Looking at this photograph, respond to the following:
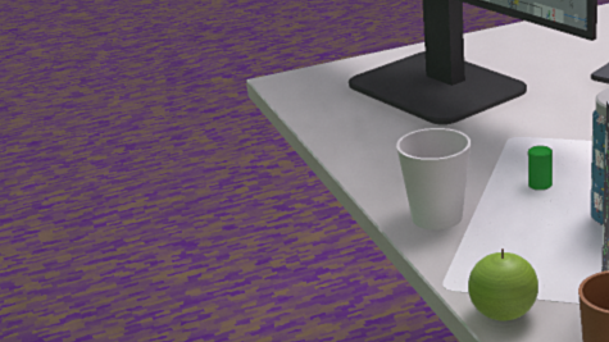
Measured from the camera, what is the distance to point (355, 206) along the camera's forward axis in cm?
132.8

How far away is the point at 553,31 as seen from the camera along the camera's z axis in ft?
5.821

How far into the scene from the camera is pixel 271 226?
2603 mm

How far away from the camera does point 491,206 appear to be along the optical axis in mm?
1281

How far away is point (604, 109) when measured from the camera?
1.154m
